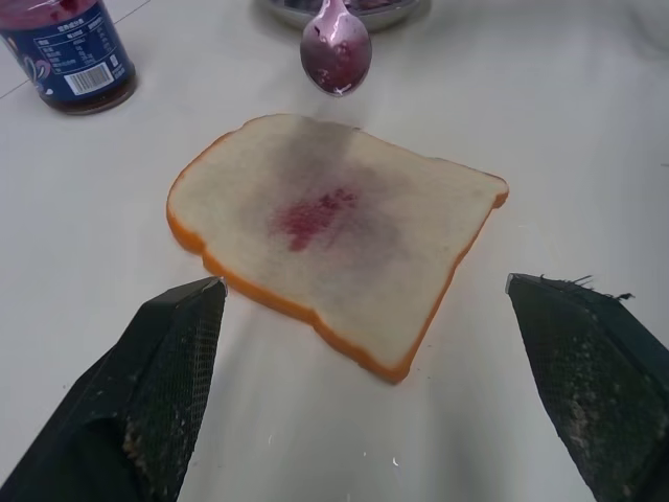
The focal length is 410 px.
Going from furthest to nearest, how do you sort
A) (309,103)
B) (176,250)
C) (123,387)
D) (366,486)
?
1. (309,103)
2. (176,250)
3. (366,486)
4. (123,387)

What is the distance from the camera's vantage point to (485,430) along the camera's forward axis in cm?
13.6

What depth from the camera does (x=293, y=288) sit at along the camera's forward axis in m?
0.161

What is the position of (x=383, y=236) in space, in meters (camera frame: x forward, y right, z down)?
(0.176, 0.021, -0.007)

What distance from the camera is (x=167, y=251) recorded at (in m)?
0.186

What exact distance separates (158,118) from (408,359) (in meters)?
0.202

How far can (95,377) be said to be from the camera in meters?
0.061

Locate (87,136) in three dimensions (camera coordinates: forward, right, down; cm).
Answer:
(23.8, -14.3, -6.7)

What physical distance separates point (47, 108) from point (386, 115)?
0.210 meters

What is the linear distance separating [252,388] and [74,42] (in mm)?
208

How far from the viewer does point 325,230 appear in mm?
178

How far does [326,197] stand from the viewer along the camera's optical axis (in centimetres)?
19.0

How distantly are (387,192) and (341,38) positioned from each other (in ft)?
0.227

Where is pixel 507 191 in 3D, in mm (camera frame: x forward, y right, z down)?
(190, 80, -28)

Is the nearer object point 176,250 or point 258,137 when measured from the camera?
point 176,250

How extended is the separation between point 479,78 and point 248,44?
159mm

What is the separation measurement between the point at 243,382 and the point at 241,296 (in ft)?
0.118

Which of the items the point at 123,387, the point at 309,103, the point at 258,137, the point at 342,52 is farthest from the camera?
the point at 309,103

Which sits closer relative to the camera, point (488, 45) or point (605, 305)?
point (605, 305)

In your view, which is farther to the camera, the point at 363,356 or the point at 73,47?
the point at 73,47

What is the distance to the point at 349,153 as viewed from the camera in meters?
0.208

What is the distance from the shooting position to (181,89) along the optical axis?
0.262 meters

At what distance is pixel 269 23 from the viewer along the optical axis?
306 millimetres
